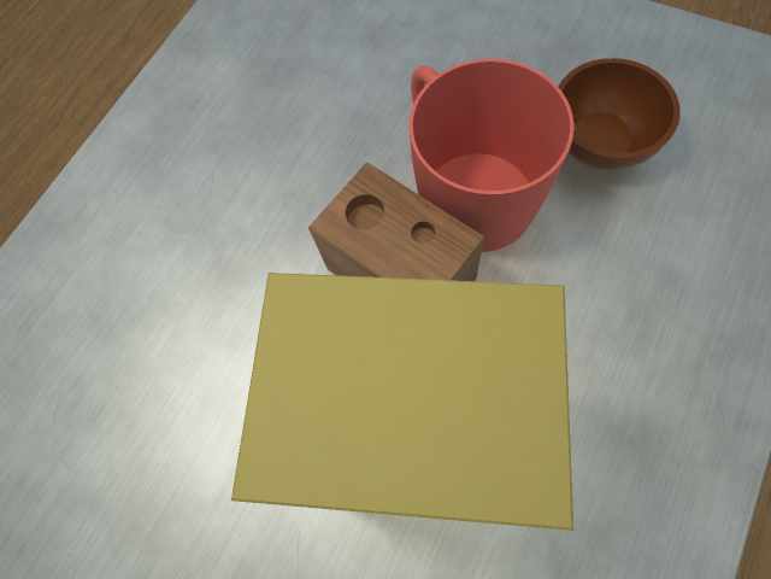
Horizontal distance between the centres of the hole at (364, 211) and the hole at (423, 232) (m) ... 0.039m
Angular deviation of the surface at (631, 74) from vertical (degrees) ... 5 degrees
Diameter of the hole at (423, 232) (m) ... 0.015m
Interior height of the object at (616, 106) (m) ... 0.034m
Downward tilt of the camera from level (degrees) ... 69 degrees
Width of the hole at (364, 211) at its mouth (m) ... 0.025m
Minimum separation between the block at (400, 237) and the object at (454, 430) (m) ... 0.026m
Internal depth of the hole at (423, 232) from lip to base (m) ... 0.008m
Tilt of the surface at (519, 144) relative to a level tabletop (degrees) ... 85 degrees
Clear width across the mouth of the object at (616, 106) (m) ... 0.077m
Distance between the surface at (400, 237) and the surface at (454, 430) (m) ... 0.172m
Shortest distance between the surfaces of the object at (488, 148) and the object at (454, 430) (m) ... 0.089m
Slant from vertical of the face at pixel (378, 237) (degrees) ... 90 degrees
